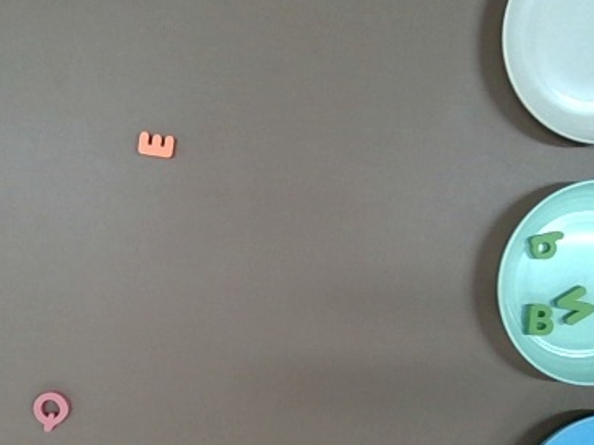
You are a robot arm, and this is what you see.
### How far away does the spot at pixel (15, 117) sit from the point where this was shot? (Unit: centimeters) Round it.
56 cm

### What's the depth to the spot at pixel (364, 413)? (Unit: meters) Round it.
0.61 m

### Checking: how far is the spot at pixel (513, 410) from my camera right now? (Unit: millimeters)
637 mm

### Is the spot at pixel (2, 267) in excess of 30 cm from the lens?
yes

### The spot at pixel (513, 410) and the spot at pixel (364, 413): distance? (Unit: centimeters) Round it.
15 cm

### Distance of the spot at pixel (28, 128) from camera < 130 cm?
yes

